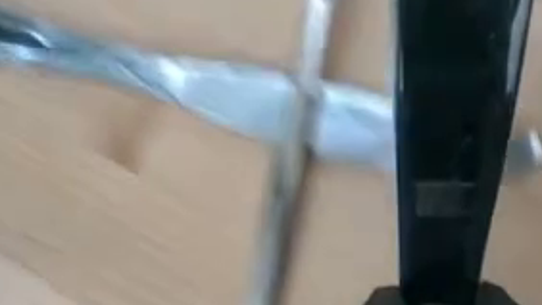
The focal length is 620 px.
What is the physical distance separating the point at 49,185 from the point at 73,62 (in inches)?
1.60

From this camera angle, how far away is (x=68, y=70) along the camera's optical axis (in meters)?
0.217

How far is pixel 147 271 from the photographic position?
0.197 m

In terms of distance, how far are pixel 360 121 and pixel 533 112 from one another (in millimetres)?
46

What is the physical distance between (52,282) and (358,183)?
10.8 cm

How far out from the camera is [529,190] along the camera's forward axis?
149mm

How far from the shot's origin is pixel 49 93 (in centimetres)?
22.1

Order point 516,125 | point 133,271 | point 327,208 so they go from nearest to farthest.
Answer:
point 516,125 < point 327,208 < point 133,271

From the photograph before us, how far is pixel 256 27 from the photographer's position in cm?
19.0

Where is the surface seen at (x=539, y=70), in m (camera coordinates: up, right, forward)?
(0.021, 0.068, 0.152)

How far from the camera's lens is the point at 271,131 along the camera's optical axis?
0.599ft

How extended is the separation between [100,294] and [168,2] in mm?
93

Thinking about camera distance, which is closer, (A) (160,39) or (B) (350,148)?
(B) (350,148)

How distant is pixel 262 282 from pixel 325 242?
0.075 ft

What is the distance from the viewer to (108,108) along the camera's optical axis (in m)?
0.210

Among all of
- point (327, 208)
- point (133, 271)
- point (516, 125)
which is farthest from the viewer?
point (133, 271)

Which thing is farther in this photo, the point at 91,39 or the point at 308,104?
the point at 91,39

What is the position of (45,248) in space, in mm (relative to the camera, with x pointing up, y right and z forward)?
(-32, -72, 215)

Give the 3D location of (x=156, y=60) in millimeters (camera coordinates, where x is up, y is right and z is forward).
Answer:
(28, -34, 202)

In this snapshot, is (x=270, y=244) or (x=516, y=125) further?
(x=270, y=244)

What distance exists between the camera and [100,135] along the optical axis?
0.210 meters

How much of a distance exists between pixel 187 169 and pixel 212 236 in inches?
0.87

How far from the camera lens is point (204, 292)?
7.39 inches
